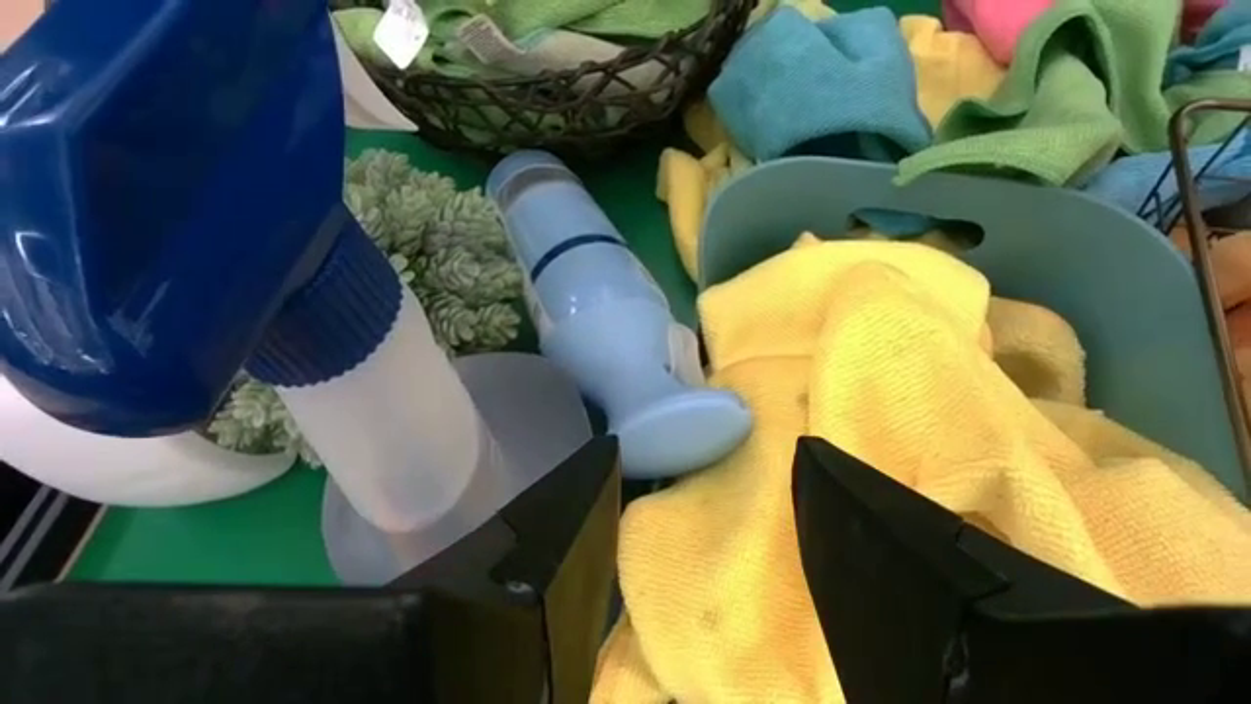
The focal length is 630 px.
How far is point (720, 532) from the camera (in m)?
0.20
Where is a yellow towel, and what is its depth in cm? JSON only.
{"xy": [853, 331], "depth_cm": 21.3}
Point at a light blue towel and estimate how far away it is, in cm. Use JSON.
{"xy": [814, 87], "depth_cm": 31.6}
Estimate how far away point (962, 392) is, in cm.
19.3
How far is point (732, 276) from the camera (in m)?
0.29
